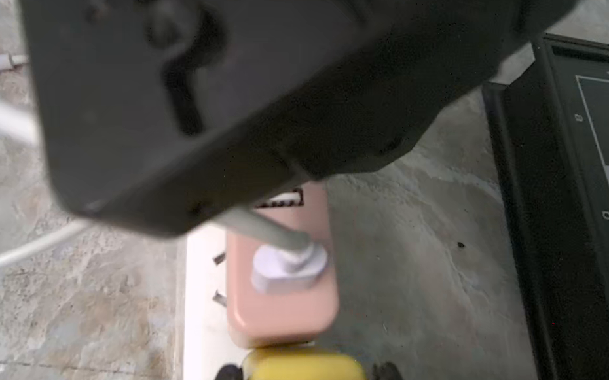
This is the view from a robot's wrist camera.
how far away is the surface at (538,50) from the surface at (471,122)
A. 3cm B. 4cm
B
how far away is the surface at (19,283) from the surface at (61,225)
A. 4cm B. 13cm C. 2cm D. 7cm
C
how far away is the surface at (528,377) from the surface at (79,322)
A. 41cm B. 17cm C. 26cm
B
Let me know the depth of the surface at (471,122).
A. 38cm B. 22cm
B
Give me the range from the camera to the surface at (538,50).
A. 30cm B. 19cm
B
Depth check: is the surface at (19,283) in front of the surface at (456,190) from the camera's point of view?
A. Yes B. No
A
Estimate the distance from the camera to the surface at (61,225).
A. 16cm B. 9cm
A
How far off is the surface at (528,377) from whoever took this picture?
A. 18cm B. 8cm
A
